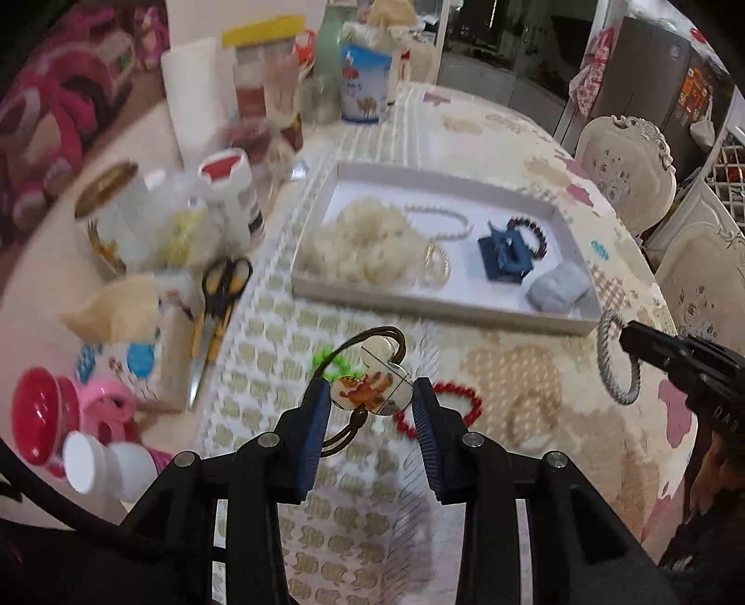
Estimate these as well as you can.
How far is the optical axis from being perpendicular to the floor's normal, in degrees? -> 57 deg
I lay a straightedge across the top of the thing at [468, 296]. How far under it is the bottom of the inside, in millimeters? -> 29 mm
